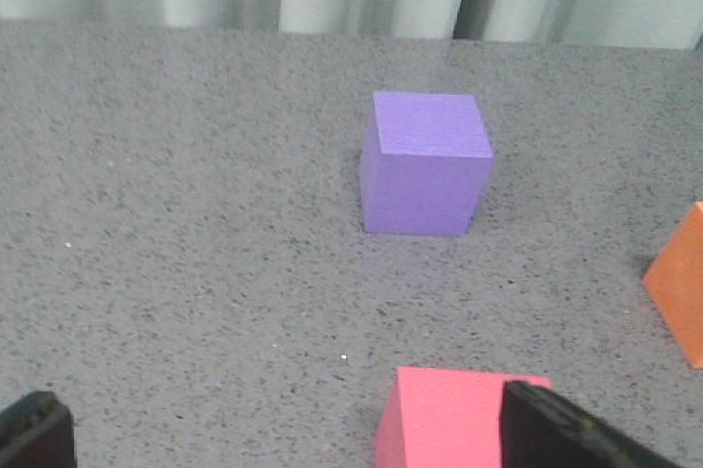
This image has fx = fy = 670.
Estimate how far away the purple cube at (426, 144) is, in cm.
39.2
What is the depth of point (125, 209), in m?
0.407
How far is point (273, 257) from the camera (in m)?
0.386
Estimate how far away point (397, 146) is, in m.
0.364
